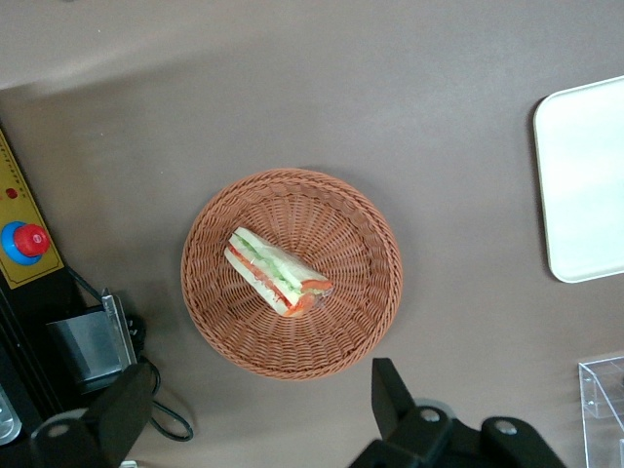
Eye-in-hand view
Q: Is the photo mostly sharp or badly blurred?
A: The photo is mostly sharp, with soft lighting and gentle shadows.
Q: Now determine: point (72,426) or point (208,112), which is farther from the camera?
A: point (208,112)
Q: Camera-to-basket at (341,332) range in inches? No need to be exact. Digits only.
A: 22
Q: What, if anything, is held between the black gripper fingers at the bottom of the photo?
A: The gripper isn't visibly holding anything.
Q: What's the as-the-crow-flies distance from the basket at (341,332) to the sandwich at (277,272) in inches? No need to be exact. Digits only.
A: 6
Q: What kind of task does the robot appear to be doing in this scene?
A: Picking or placing food
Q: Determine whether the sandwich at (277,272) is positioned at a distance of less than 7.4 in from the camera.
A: no
